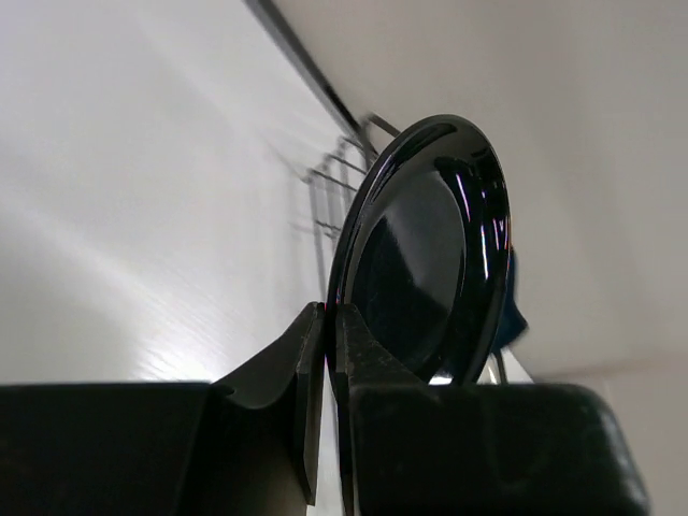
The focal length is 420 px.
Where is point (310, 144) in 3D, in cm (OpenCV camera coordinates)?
(-4.4, -14.3, 50.4)

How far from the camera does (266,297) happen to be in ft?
1.268

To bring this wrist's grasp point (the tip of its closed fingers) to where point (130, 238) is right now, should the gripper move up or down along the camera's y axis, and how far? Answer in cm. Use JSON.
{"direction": "up", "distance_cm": 3.5}

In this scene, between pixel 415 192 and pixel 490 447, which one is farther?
pixel 415 192

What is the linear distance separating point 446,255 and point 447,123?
6.0cm

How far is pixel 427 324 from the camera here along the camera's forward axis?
0.195 meters

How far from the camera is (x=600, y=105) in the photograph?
1.751 feet

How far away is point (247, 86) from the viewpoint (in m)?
0.440

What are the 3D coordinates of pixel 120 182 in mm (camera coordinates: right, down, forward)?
(-163, -59, 300)

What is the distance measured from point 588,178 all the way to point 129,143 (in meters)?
0.604

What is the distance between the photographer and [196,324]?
32.2cm

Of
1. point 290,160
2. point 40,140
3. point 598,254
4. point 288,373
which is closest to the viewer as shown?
point 288,373

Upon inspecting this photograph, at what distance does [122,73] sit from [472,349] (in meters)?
0.325

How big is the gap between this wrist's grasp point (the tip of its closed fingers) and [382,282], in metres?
0.029

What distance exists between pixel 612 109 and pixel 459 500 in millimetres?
641

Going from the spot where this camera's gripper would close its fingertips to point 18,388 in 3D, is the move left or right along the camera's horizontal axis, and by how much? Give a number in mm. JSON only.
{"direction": "left", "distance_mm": 21}

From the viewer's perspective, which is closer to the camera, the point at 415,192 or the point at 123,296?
the point at 415,192

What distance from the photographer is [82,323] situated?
10.16 inches

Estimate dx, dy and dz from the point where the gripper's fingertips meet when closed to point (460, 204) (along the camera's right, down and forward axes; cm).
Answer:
(6.0, -4.4, 5.1)

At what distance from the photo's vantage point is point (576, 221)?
26.81 inches

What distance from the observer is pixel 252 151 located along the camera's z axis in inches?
16.56

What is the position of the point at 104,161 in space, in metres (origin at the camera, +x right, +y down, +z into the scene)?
(-0.171, -0.072, 0.295)

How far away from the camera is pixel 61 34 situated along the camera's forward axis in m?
0.292

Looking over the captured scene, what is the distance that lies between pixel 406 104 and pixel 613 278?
1.656 ft

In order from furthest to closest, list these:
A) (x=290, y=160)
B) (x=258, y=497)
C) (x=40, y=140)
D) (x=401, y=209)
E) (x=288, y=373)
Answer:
(x=290, y=160), (x=40, y=140), (x=401, y=209), (x=288, y=373), (x=258, y=497)

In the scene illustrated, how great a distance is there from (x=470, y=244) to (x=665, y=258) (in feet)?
2.252
